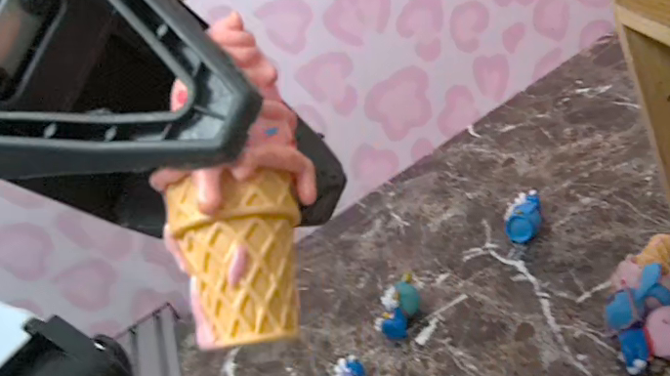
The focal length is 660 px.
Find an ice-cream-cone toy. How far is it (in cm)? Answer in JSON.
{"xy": [236, 202], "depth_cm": 14.7}
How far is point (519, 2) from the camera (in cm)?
84.8
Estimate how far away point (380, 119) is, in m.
0.813
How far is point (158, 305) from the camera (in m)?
0.761
